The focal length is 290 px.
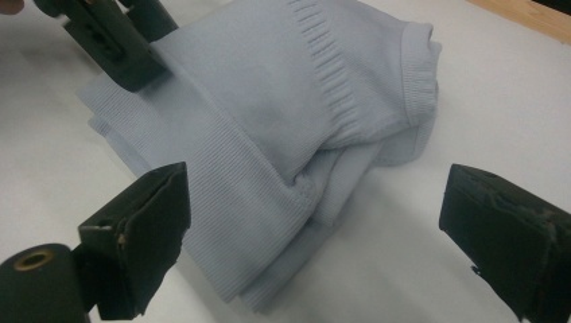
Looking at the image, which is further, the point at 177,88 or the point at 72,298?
the point at 177,88

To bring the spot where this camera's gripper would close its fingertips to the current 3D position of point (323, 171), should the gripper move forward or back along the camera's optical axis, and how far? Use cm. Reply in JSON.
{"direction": "forward", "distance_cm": 2.4}

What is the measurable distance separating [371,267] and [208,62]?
0.14 meters

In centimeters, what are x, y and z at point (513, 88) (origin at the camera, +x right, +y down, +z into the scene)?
(18.0, -5.7, 22.8)

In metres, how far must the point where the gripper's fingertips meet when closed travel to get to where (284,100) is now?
0.04

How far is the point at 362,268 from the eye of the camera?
14.9 centimetres

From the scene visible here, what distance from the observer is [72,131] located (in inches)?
7.34

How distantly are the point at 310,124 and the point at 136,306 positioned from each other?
94 mm

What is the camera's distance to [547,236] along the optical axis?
5.9 cm

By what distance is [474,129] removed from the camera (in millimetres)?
203

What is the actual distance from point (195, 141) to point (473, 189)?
0.12 meters

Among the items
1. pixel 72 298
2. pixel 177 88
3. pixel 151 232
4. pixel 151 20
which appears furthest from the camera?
pixel 151 20

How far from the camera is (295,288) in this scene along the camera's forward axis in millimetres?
143

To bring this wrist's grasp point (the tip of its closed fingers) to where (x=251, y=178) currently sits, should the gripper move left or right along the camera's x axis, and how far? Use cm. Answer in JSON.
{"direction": "left", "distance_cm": 2.4}

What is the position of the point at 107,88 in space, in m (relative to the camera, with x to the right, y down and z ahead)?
(-0.102, -0.042, 0.167)

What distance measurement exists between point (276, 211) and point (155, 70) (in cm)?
9.9

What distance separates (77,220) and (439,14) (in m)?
0.33

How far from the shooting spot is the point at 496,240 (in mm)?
72

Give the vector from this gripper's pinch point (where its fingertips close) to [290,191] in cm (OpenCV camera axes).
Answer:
(-0.7, 0.7, 1.7)

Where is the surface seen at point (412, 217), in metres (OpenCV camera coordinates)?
(0.073, 0.032, 0.166)

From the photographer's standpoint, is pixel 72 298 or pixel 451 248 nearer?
pixel 72 298

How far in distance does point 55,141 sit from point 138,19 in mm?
93

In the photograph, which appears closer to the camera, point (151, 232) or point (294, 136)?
point (151, 232)

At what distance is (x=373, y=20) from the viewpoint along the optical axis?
15.5 centimetres

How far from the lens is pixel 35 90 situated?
203mm

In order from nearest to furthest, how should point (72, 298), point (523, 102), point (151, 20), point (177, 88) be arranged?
point (72, 298) < point (177, 88) < point (151, 20) < point (523, 102)

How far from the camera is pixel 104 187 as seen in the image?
166mm
